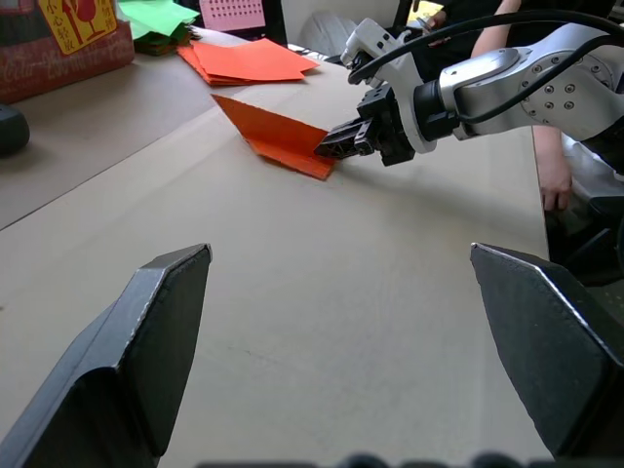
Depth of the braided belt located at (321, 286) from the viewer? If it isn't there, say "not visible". not visible
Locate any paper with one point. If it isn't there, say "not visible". (278, 136)
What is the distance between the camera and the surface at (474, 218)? 36.3 cm
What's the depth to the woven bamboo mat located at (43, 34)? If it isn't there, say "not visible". not visible
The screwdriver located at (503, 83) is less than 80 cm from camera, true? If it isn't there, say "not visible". not visible
